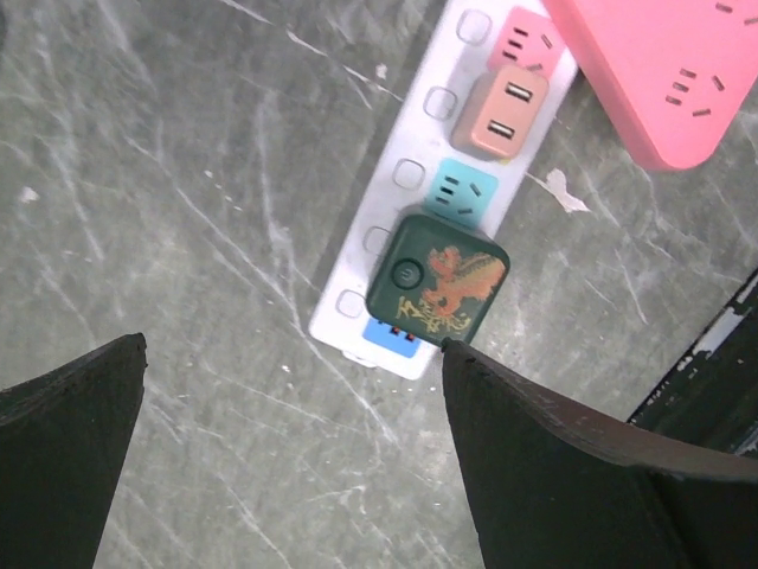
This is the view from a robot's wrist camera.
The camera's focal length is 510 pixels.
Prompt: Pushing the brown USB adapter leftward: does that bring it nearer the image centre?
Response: yes

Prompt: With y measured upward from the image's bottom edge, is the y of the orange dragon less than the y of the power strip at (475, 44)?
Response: yes

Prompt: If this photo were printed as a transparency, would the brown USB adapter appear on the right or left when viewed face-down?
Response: left

